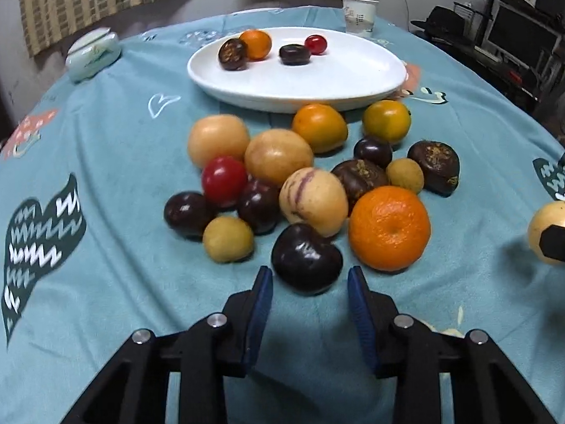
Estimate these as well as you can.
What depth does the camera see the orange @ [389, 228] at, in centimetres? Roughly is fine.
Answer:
12 centimetres.
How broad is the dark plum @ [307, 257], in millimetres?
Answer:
35 millimetres.
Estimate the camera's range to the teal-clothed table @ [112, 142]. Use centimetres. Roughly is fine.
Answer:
20 centimetres.
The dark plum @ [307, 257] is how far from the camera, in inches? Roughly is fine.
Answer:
5 inches.
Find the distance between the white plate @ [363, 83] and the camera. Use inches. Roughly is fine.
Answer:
11 inches.
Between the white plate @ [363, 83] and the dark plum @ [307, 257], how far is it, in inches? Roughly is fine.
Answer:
9 inches.
